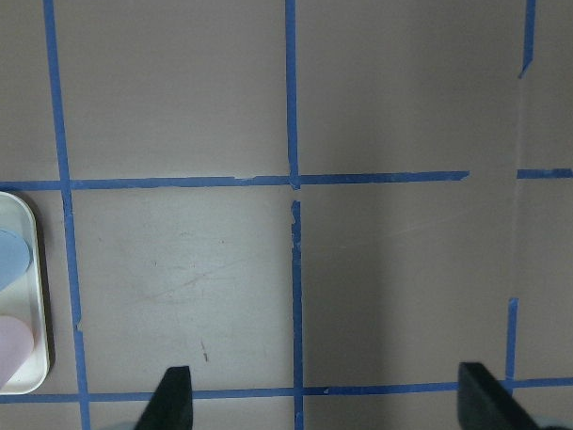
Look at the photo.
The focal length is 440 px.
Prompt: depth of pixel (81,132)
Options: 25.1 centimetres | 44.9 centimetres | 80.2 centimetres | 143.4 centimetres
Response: 44.9 centimetres

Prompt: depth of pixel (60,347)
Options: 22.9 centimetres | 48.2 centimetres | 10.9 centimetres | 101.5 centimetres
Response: 48.2 centimetres

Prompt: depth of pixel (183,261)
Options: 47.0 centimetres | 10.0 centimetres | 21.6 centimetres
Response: 47.0 centimetres

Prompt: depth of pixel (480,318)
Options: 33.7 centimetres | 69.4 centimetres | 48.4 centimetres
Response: 48.4 centimetres

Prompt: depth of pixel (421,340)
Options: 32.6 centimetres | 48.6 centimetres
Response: 48.6 centimetres

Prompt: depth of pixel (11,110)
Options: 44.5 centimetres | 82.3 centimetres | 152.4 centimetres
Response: 44.5 centimetres

